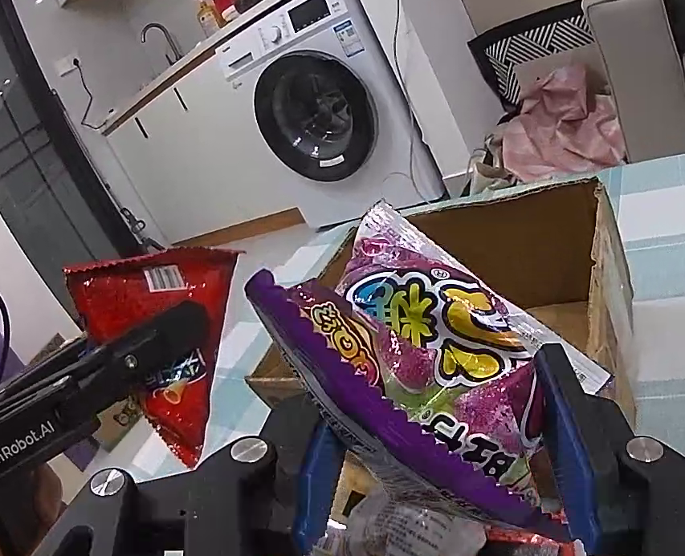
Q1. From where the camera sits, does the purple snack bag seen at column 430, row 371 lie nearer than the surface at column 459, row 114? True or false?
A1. true

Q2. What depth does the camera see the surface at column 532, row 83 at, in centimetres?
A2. I'd say 185.7 centimetres.

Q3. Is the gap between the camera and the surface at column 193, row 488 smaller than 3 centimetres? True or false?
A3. false

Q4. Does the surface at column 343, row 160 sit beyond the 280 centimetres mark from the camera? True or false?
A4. false

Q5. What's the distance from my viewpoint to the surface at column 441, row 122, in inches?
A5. It's roughly 67.6 inches from the lens.

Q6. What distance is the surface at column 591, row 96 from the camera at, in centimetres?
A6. Around 169.8 centimetres.

